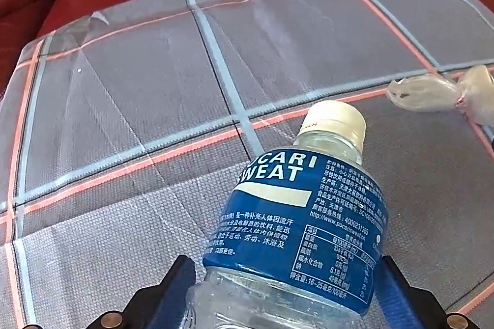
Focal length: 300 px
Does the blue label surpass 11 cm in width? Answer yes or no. no
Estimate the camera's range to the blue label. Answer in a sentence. The distance between the camera and the blue label comes out to 8.2 cm.
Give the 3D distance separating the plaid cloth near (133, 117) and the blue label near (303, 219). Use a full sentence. As the crow flies, the plaid cloth near (133, 117) to the blue label near (303, 219) is 15.0 cm.
